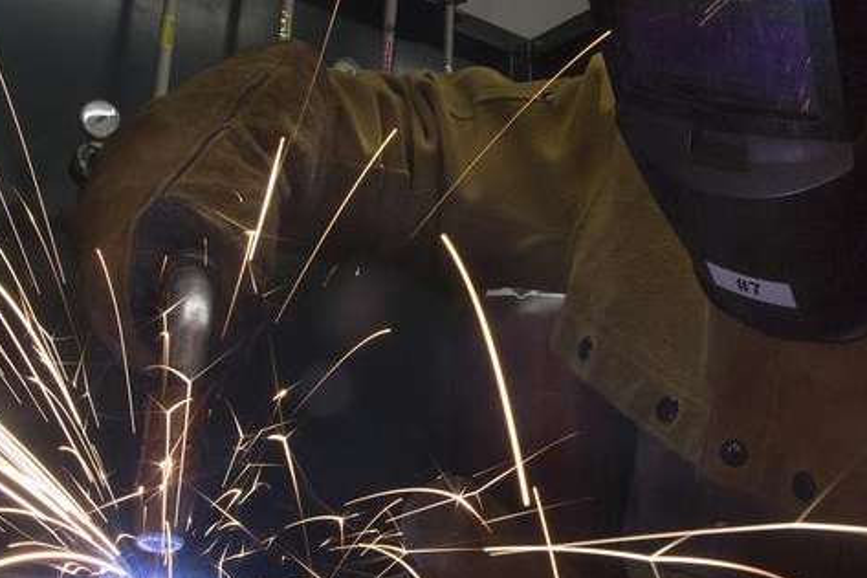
> dist the welding jacket sleeve at <321, 164> to the dark welding lens at <712, 15> (inches)? Return JSON.
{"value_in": 13.0}
> Please report the distance between the lens and the dark welding lens at <712, 15>. [inches] Return JSON.
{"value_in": 30.5}
